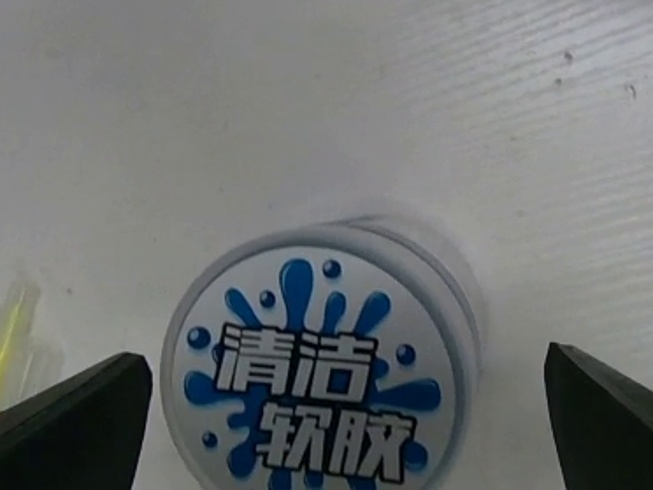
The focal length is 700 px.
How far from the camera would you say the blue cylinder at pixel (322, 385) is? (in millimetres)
~135 millimetres
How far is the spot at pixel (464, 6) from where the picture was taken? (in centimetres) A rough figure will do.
~19 centimetres
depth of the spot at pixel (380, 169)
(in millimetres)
~199 millimetres
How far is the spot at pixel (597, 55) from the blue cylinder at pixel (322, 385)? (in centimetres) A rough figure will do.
~12 centimetres
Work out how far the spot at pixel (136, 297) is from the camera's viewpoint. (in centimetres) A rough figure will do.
~22 centimetres
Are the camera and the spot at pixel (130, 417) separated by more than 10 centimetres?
yes
